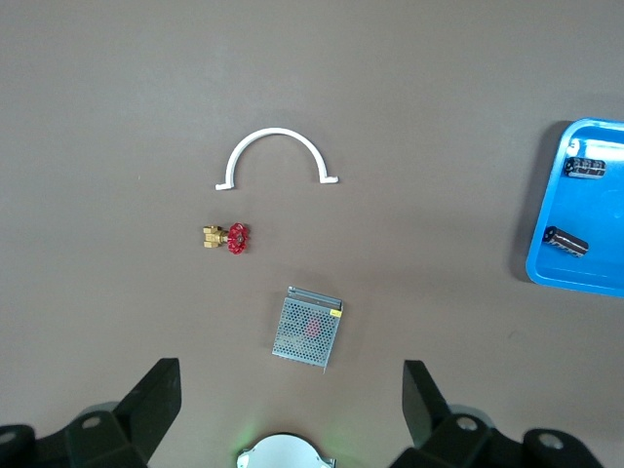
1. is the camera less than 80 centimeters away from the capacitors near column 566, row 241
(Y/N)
Y
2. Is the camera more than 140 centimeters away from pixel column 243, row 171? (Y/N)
N
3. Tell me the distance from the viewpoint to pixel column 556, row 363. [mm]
Pixel column 556, row 363 sits 671 millimeters from the camera.
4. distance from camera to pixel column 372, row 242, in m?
From where the picture was taken, pixel column 372, row 242 is about 0.646 meters away.
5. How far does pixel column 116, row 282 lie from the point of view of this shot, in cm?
Pixel column 116, row 282 lies at roughly 69.2 centimeters from the camera.
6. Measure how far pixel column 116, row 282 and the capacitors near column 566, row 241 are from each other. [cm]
The distance separating pixel column 116, row 282 and the capacitors near column 566, row 241 is roughly 77.6 centimeters.
